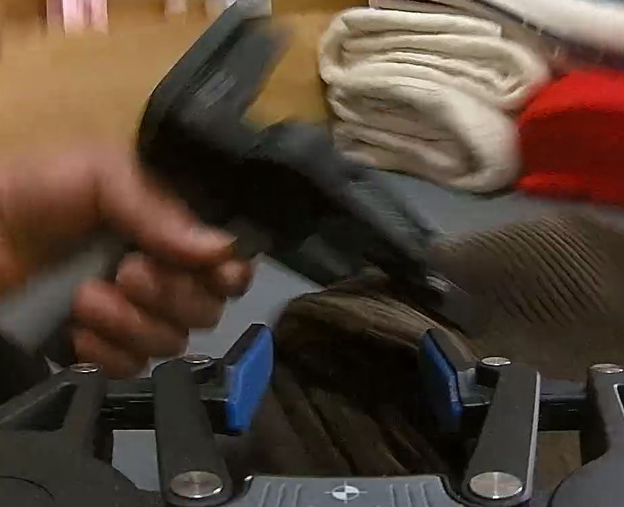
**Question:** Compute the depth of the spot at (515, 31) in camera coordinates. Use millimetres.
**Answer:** 1087

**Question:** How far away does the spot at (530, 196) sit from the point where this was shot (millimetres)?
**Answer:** 1088

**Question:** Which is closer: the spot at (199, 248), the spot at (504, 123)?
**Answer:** spot at (199, 248)

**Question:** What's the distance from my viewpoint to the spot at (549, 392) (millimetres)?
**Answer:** 87

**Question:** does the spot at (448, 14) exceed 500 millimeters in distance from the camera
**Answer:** Yep.

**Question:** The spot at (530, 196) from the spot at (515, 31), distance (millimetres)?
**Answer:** 418

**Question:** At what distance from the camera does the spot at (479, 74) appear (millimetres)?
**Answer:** 1134

